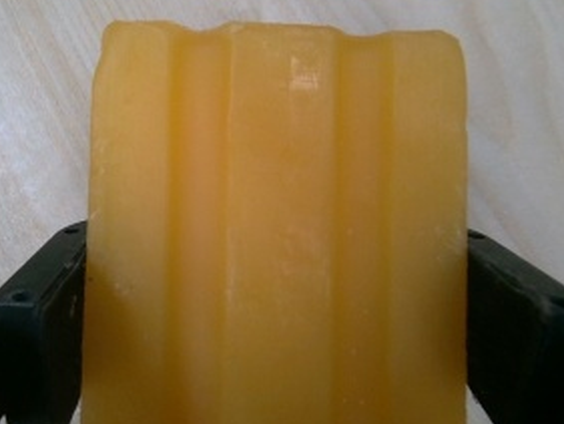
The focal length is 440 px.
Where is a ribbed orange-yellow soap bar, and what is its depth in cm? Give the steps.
Pixel: (273, 314)
Edges: (89, 237), (464, 237)
Span in pixels = 464 − 89 = 375 px
Actual span ≈ 6.7 cm
Distance = focal length × actual span ÷ span in pixels = 440 × 6.7 ÷ 375 = 7.9 cm
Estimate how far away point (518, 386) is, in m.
0.068
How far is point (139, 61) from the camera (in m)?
0.077
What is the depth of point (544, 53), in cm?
13.2
